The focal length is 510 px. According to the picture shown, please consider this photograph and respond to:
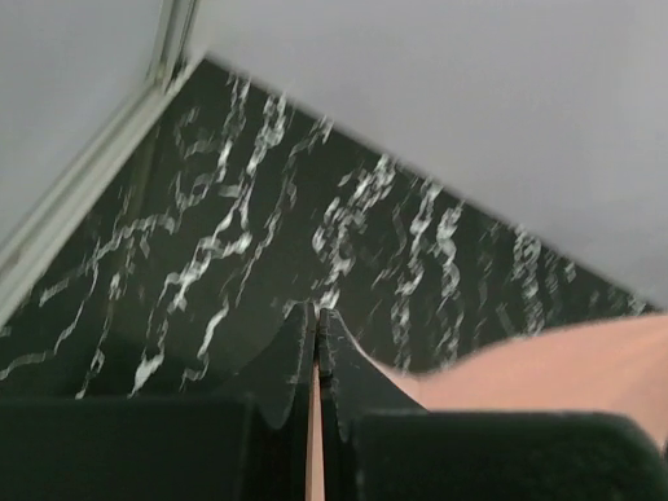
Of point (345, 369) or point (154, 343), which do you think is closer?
point (345, 369)

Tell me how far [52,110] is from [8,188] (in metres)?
0.074

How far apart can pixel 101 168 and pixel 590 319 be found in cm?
65.1

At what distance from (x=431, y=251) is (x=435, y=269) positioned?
26mm

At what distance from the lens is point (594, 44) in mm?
526

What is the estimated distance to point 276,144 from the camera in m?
0.612

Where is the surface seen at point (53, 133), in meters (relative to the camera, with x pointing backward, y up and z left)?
(-0.438, 0.102, 0.246)

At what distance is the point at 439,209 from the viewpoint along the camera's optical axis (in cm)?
68.5

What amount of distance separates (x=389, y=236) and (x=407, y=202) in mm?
73

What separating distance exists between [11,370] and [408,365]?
358mm

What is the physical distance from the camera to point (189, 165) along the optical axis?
53.9cm

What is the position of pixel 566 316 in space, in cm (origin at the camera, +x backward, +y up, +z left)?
(-68.7, -9.0, -31.6)

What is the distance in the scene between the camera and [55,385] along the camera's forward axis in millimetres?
373

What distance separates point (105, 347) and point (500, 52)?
0.495m

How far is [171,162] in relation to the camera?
53.0 cm

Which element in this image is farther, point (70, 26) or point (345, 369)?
point (70, 26)

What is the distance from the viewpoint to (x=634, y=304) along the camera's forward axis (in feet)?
2.541

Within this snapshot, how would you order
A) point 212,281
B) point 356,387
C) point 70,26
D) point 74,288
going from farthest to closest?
point 212,281
point 74,288
point 70,26
point 356,387

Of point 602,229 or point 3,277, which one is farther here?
point 602,229

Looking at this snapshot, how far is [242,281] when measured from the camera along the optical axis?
49.2cm

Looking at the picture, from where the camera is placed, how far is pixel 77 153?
49.0 cm

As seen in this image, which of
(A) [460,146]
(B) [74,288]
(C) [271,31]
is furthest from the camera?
(A) [460,146]

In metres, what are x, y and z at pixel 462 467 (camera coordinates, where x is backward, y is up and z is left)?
(-0.032, -0.014, -0.008)
